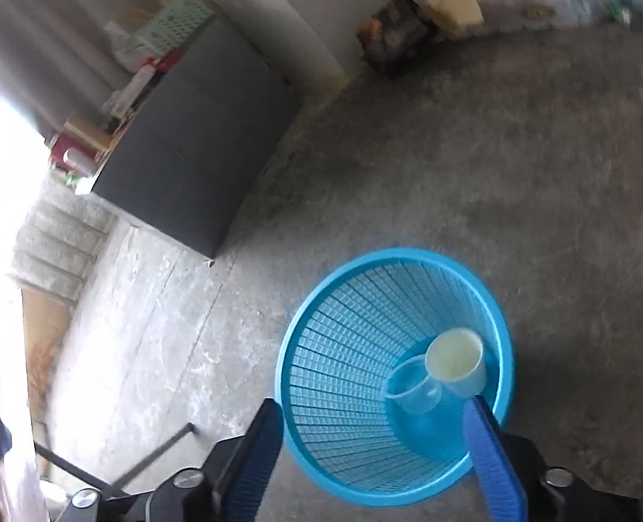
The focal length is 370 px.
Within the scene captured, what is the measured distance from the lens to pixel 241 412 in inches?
28.38

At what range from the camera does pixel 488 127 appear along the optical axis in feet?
2.173

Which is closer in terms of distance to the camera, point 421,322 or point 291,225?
point 421,322

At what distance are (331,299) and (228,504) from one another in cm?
36.3

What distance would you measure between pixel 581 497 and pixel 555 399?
1.469ft

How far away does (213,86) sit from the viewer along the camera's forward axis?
0.880 m

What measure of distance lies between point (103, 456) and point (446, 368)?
1313 mm

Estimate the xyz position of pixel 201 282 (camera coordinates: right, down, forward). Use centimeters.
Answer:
(-34.2, 5.3, 101.7)

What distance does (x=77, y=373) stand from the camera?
151.6 cm

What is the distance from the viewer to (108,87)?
3.100ft

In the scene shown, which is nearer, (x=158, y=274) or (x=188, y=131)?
(x=188, y=131)

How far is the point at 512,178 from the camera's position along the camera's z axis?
584 mm

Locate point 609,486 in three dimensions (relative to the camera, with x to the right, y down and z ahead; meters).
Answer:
(0.362, 0.278, 0.297)

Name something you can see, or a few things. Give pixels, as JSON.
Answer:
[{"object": "blue mesh basket", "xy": [395, 263]}, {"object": "white paper cup", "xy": [456, 361]}, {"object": "clear plastic cup", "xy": [414, 389]}]

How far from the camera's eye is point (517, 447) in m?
0.075

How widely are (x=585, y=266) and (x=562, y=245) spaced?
0.051 m

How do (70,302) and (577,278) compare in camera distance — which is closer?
(577,278)

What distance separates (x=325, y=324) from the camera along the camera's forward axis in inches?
16.85
